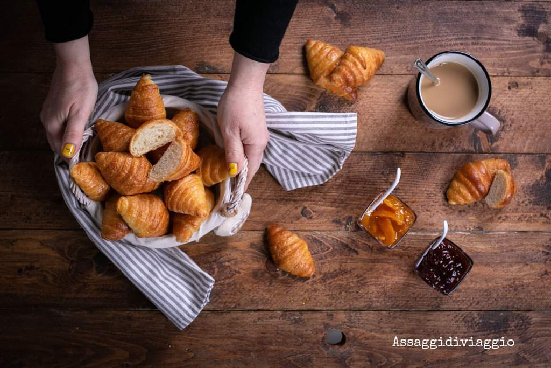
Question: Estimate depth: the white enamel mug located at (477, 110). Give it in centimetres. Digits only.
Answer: 74.8

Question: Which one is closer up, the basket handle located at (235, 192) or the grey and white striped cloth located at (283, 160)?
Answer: basket handle

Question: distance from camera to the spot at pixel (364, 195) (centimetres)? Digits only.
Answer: 79.2

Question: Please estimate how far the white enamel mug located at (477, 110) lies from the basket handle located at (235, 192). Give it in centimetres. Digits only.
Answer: 32.7

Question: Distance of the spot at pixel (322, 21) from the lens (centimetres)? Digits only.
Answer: 79.4

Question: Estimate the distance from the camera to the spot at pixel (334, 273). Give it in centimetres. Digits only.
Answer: 78.4

